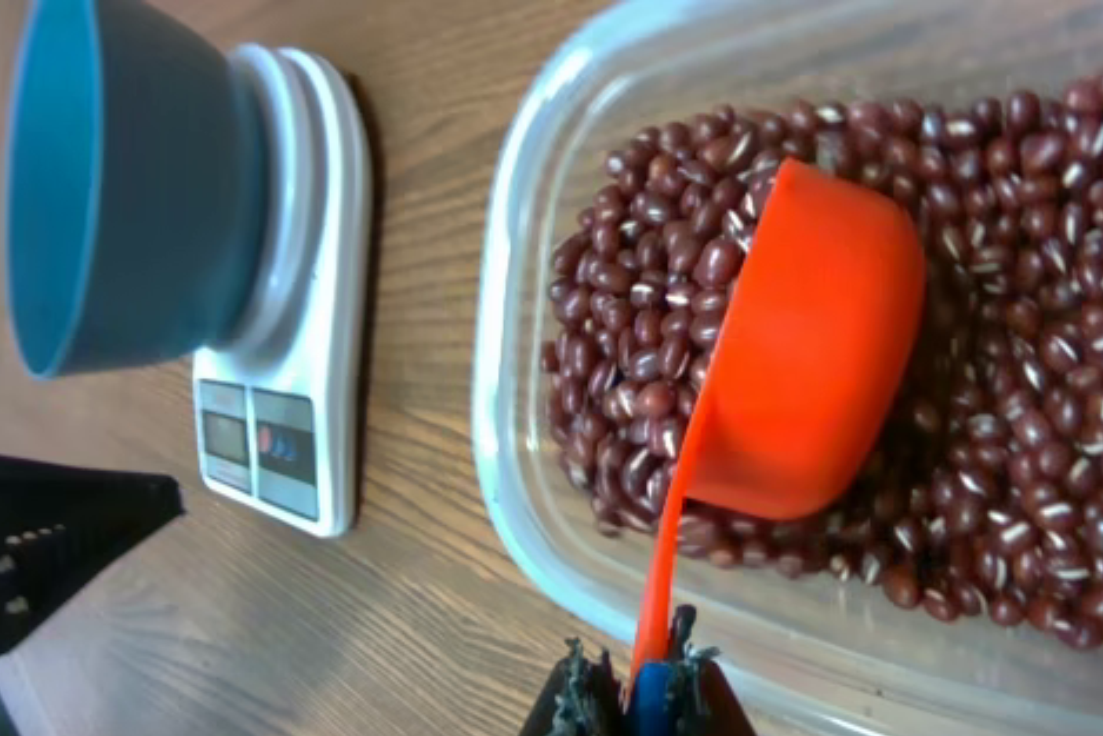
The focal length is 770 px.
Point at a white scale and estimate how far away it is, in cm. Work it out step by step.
Location: (278, 377)
Edges: (269, 513), (295, 51)
Apparent span = sqrt((295 - 269)^2 + (513 - 51)^2) = 463 px
Real span: about 21.1 cm
Distance from the camera = focal length * real span / apparent span = 770 * 21.1 / 463 = 35.1 cm
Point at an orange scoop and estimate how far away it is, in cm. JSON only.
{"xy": [821, 318], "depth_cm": 11.7}
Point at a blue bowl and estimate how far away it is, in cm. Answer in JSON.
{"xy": [137, 137], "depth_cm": 26.3}
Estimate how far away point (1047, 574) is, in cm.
12.3
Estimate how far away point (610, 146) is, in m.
0.16
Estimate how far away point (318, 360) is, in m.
0.32
